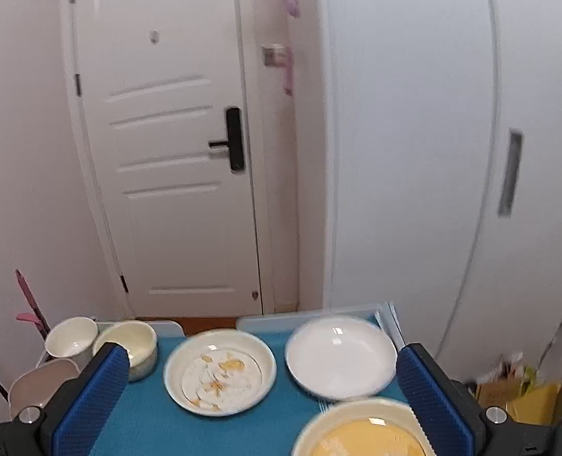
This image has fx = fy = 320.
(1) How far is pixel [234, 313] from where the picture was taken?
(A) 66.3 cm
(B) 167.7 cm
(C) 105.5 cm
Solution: B
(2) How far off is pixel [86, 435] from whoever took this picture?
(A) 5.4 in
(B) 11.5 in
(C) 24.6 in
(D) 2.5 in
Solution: D
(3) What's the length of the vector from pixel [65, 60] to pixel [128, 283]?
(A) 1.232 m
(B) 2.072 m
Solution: A
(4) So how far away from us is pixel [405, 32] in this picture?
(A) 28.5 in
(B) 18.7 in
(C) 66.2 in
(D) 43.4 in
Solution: B
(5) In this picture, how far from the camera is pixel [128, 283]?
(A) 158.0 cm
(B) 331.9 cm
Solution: A
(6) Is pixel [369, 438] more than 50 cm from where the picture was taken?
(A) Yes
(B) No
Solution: B
